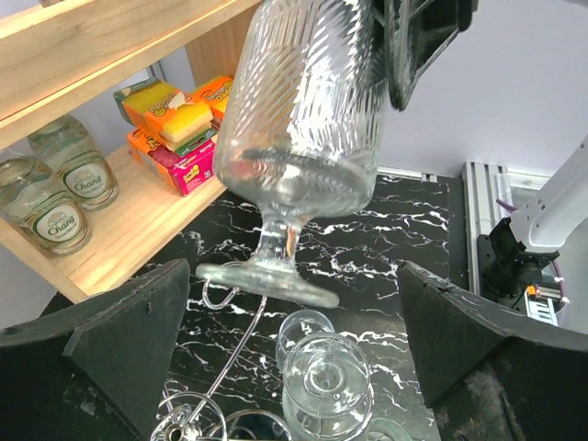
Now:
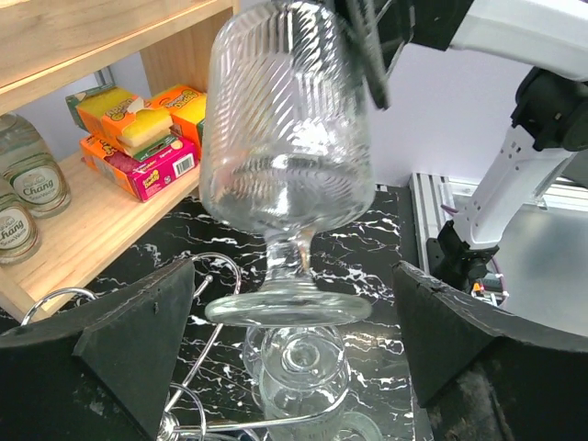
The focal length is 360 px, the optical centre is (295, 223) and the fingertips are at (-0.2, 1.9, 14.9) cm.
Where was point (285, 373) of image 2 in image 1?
[306, 395]
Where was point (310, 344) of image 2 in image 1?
[335, 364]
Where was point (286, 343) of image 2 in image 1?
[308, 364]
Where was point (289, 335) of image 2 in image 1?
[313, 354]
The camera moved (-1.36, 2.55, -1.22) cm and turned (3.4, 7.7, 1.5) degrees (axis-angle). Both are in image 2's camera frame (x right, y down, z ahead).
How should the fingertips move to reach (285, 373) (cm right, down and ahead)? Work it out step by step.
Match in image 1: (306, 395)
Lens distortion: small
Without the rotation = (306, 395) rotated by (-3.4, -7.7, -1.5) degrees = (262, 423)
Parallax in y = 423 - 373 = 50 px
Pixels from centre = 423 - 223 = 200 px
Depth = (focal length * move down - pixels from centre * move ahead) / parallax = (360 * 2.55 - 200 * (-1.22)) / 50 = (918 - (-244)) / 50 = 1162 / 50 = 23.2 cm
Right of the camera = (x - centre x) * depth / focal length = (285 - 295) * 23.2 / 360 = -0.6 cm
Down from the camera = (y - centre y) * depth / focal length = (373 - 223) * 23.2 / 360 = 9.7 cm
Offset = (right, down, depth) - fingertips = (-0.6, 9.7, 23.2) - (-0.2, 1.9, 14.9) = (-0.4, 7.8, 8.3) cm
Would closing now pinch that exact spot? no
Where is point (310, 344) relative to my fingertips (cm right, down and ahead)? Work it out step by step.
Match in image 1: (335, 364)
Lens distortion: small
Without the rotation = (335, 364) rotated by (-3.4, -7.7, -1.5) degrees = (291, 388)
Parallax in y = 388 - 344 = 44 px
Pixels from centre = 388 - 223 = 165 px
Depth = (focal length * move down - pixels from centre * move ahead) / parallax = (360 * 2.55 - 165 * (-1.22)) / 44 = (918 - (-201.3)) / 44 = 1119.3 / 44 = 25.4 cm
Right of the camera = (x - centre x) * depth / focal length = (310 - 295) * 25.4 / 360 = 1.1 cm
Down from the camera = (y - centre y) * depth / focal length = (344 - 223) * 25.4 / 360 = 8.5 cm
Offset = (right, down, depth) - fingertips = (1.1, 8.5, 25.4) - (-0.2, 1.9, 14.9) = (1.3, 6.6, 10.5) cm
Would closing now pinch that exact spot? no
